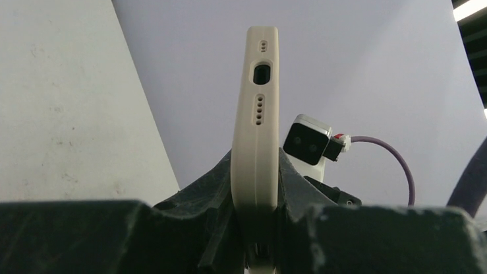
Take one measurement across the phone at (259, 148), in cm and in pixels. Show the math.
Actual span ≈ 1.3 cm
Opposite edges: (232, 148), (278, 149)
Span in pixels = √((278 − 232)² + (149 − 148)²) = 46 px
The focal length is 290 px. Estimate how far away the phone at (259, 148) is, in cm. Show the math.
Distance from the camera = focal length × actual span ÷ span in pixels = 290 × 1.3 ÷ 46 = 8.2 cm
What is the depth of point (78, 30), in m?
0.555
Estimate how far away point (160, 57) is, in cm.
81.3
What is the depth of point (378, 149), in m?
0.833
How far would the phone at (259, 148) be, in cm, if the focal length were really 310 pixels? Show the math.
Distance from the camera = focal length × actual span ÷ span in pixels = 310 × 1.3 ÷ 46 = 8.8 cm
